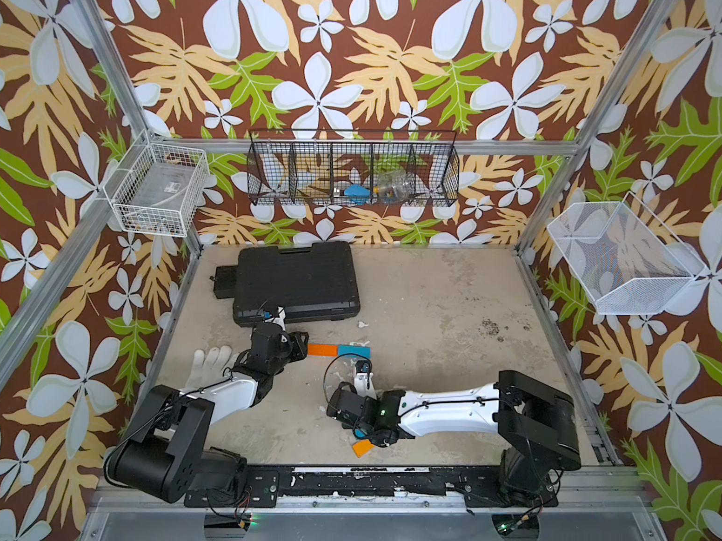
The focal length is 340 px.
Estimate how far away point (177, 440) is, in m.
0.441
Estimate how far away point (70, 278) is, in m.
0.639
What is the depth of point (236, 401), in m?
0.598
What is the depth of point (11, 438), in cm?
56.1
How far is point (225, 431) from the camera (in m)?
0.837
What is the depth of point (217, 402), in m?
0.518
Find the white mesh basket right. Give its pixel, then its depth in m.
(625, 263), 0.812 m
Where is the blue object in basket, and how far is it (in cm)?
(358, 194), 96.1 cm
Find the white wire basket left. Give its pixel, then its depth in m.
(157, 191), 0.864 m
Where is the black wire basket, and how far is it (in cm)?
(299, 166), 98.5 cm
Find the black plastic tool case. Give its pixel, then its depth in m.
(319, 281), 1.032 m
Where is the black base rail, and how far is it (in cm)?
(257, 487), 75.2 cm
